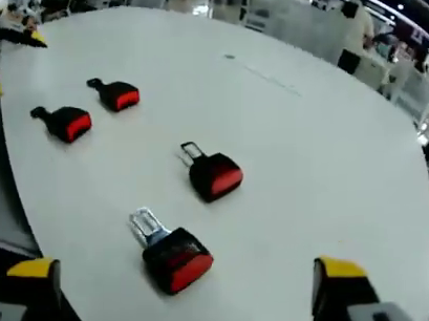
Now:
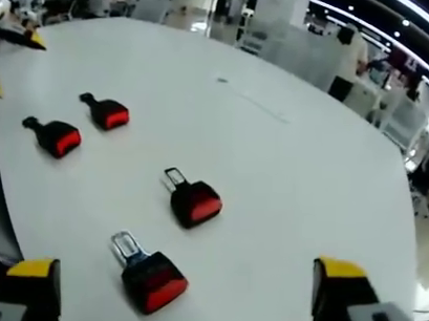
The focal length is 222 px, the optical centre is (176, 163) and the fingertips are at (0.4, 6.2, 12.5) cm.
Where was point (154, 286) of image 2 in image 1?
[178, 265]
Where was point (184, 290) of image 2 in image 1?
[209, 266]
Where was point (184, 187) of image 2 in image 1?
[202, 160]
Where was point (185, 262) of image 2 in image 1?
[208, 238]
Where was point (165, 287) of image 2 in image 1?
[189, 265]
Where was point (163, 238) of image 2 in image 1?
[183, 213]
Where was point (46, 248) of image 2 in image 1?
[61, 234]
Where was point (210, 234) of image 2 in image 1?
[232, 206]
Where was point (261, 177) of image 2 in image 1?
[278, 149]
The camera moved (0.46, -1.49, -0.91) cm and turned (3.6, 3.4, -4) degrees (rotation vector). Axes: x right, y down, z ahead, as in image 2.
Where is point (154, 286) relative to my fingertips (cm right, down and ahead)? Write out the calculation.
In image 1: (178, 265)
Lens distortion: too large to triangulate
Estimated depth ~ 17.3 cm
Right of the camera ~ -1.9 cm
Down from the camera ~ 10.8 cm
Offset = (right, down, depth) - fingertips = (-1.9, 10.8, 17.3) - (0.4, 6.2, 12.5) = (-2.3, 4.6, 4.8) cm
Between the fingers? no
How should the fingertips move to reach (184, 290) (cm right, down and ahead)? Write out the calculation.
In image 1: (209, 266)
Lens distortion: too large to triangulate
Estimated depth ~ 18.9 cm
Right of the camera ~ 0.7 cm
Down from the camera ~ 12.1 cm
Offset = (right, down, depth) - fingertips = (0.7, 12.1, 18.9) - (0.4, 6.2, 12.5) = (0.3, 5.9, 6.4) cm
Between the fingers? no
